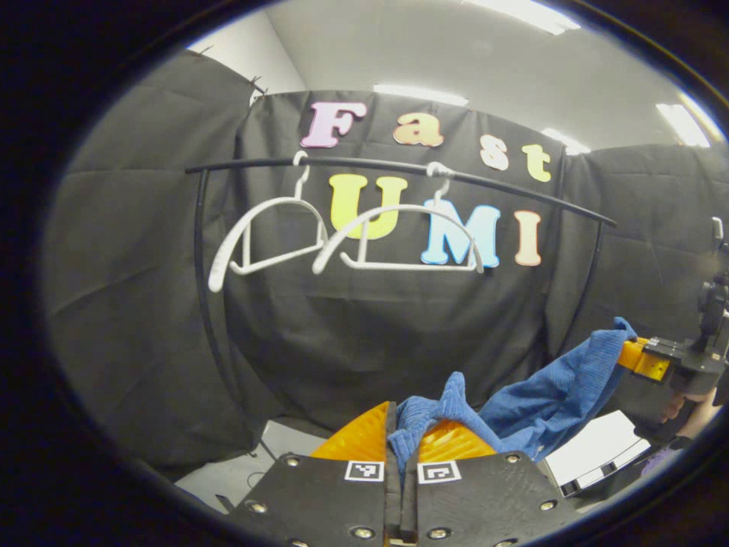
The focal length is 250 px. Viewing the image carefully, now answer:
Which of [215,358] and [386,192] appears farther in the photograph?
[386,192]

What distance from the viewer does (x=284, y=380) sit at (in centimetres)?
114.2

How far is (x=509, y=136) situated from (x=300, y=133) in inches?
45.18

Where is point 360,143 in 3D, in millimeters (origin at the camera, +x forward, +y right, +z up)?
(1044, -43, 730)

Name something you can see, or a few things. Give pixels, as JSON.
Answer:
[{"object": "bare white hangers", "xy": [358, 239]}]

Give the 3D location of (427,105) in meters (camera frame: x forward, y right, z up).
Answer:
(1.007, 0.307, 1.070)

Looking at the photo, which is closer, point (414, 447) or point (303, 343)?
point (414, 447)

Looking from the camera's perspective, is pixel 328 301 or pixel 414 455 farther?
pixel 328 301

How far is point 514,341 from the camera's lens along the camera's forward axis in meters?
1.144

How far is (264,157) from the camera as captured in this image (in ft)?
3.371

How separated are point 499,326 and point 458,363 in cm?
31.6

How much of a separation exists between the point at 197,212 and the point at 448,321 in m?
1.091

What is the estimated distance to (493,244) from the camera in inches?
40.59

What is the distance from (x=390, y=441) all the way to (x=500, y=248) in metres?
1.187

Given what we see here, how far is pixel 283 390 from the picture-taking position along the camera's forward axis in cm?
116.4

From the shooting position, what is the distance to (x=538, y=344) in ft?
3.842

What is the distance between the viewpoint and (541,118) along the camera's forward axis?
1.568m

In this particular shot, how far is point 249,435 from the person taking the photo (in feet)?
3.284
